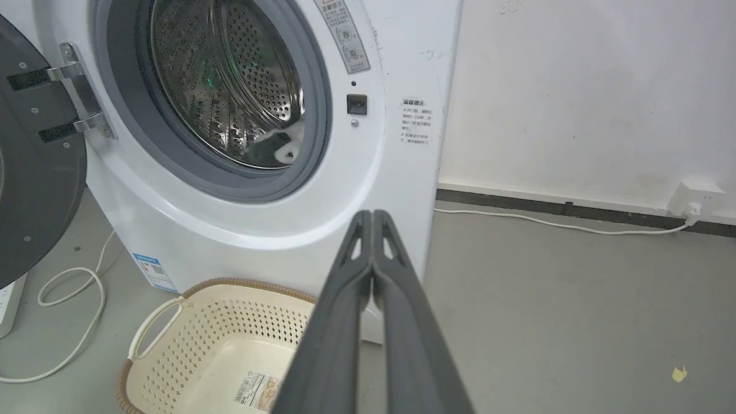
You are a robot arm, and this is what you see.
Question: What's the distance to the spot at [543, 1] from the camera position?
Answer: Around 64.1 centimetres

Question: Which is nearest the camera out of the spot at [512, 157] and the spot at [162, 357]?
Answer: The spot at [162, 357]

Question: What's the distance from my viewpoint to the spot at [607, 392]?
Answer: Around 52.5 centimetres

